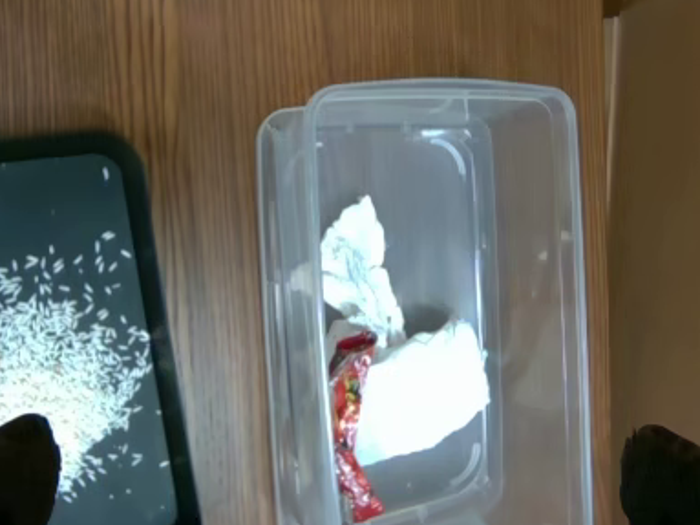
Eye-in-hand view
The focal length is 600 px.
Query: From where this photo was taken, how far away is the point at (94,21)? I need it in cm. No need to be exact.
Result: roughly 36 cm
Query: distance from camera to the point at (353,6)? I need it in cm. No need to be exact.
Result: roughly 43 cm
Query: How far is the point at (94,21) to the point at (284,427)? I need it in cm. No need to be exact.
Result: roughly 29 cm
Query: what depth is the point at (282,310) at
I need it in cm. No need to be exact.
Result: roughly 41 cm
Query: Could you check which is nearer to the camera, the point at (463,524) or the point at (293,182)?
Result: the point at (293,182)
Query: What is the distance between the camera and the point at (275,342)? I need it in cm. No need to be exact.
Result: roughly 42 cm
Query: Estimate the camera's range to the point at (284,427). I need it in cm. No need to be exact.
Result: roughly 42 cm
